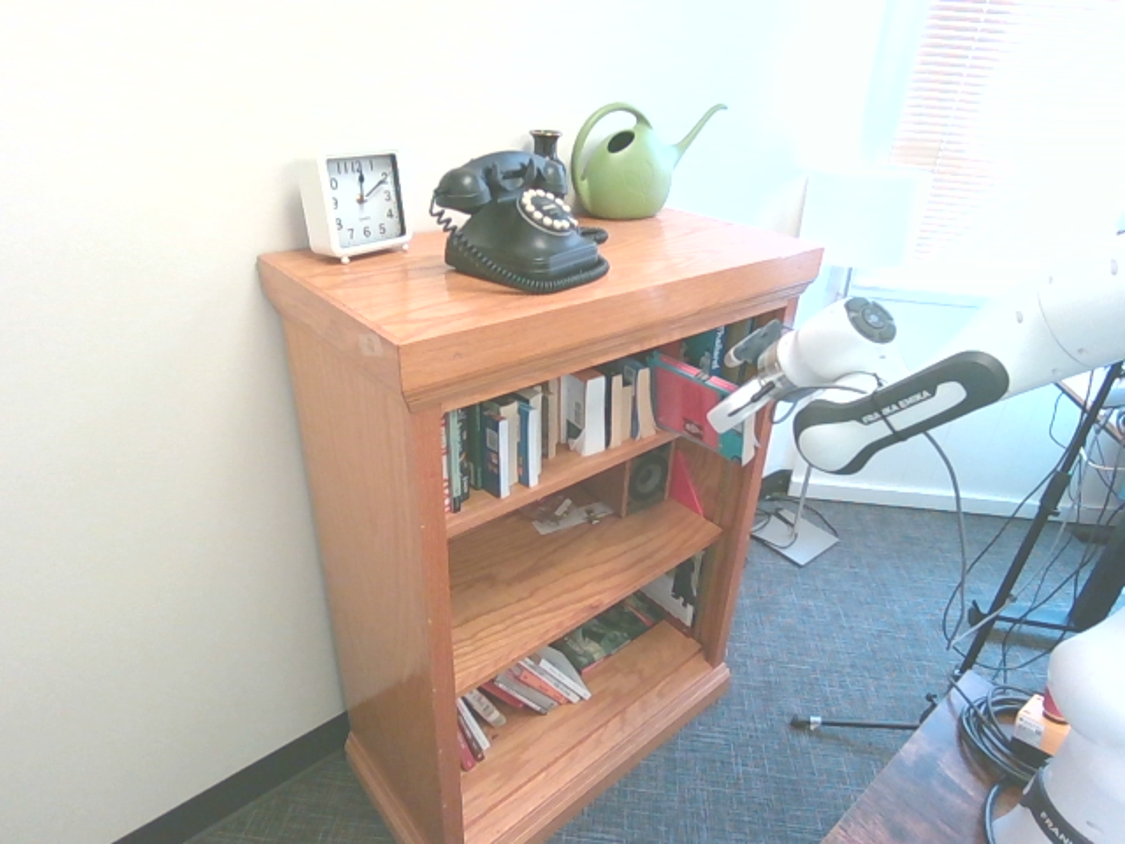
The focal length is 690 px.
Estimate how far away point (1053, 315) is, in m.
0.653
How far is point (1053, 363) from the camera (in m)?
0.667
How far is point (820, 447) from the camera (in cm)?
84.0
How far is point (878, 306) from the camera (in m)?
0.844
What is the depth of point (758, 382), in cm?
96.9
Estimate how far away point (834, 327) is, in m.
0.837
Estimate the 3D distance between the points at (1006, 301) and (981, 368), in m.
0.072
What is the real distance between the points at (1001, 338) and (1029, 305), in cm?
3.8
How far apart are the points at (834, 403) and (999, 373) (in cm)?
19.0
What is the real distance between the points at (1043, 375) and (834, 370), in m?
0.232
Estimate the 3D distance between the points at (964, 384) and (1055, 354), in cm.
8.0
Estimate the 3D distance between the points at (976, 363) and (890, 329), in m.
0.151
